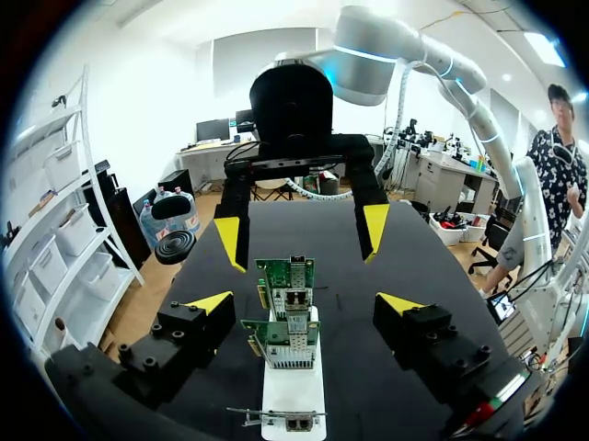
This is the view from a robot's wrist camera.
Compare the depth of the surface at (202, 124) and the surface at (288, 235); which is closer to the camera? The surface at (288, 235) is closer to the camera.
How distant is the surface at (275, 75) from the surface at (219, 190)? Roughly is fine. My estimate is 3.0 m.
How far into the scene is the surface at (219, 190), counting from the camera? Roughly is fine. Its depth is about 2.8 m.
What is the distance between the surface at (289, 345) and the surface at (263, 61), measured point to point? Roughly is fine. Roughly 3.3 m.
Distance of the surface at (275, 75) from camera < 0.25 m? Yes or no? Yes
